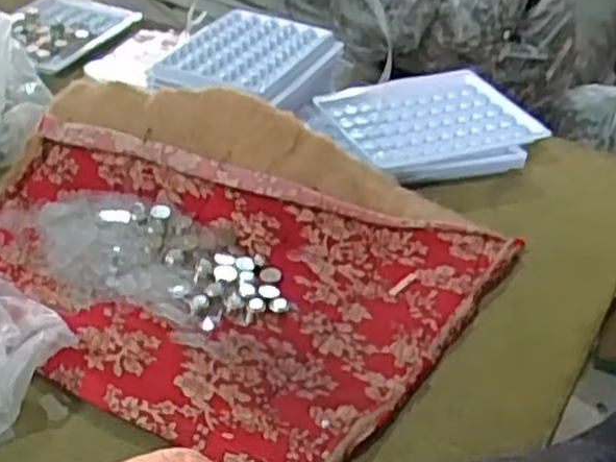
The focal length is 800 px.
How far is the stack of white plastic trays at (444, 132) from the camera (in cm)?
55.2
